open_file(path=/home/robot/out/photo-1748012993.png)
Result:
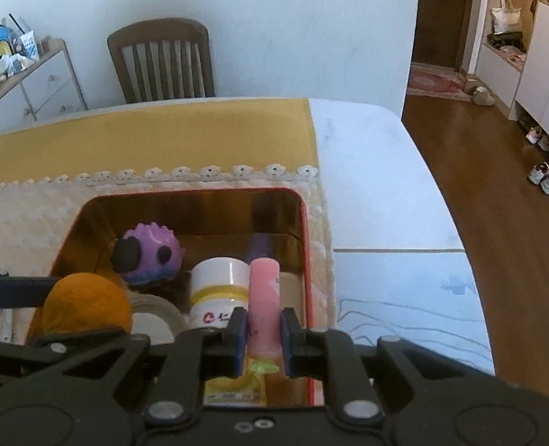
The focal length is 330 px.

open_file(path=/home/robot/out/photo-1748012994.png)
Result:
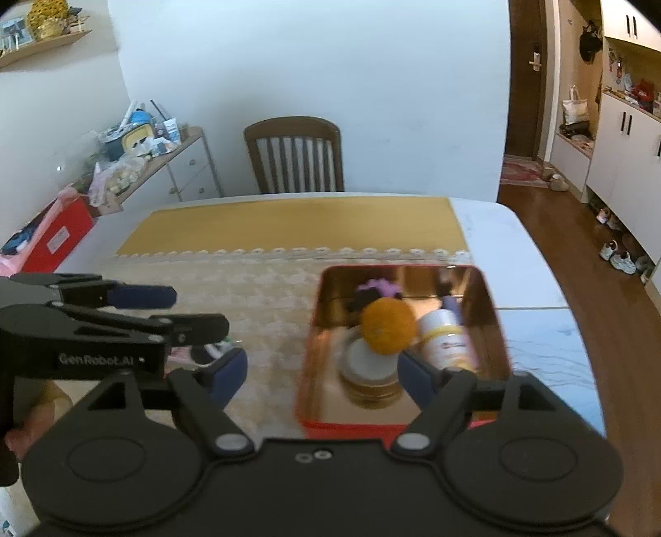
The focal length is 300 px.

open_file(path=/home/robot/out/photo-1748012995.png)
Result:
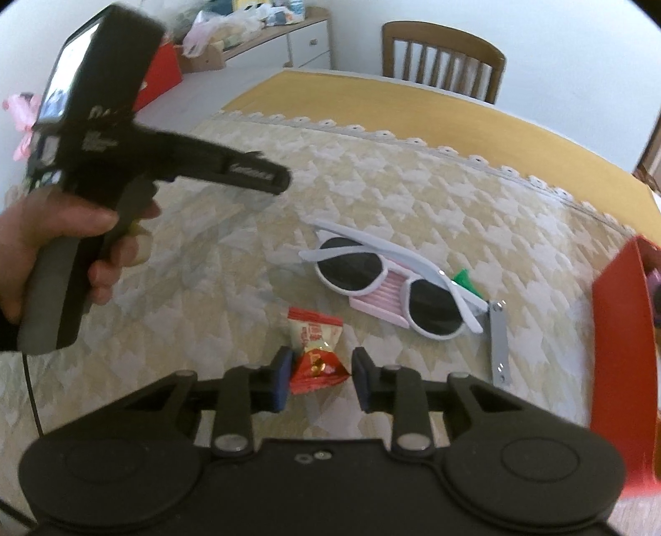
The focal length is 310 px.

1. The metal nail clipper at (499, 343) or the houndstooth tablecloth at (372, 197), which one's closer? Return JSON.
{"estimate": "metal nail clipper"}
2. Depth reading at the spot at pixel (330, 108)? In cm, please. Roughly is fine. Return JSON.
{"estimate_cm": 36}
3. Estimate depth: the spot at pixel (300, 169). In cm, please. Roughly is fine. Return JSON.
{"estimate_cm": 28}
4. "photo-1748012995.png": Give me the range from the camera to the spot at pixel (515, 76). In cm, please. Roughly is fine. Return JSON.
{"estimate_cm": 76}
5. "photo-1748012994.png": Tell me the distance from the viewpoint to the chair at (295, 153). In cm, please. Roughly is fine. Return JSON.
{"estimate_cm": 116}
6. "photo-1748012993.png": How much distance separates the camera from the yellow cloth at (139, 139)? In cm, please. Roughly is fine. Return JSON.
{"estimate_cm": 42}
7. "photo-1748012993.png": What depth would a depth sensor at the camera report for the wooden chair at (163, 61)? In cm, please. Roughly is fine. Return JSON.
{"estimate_cm": 102}
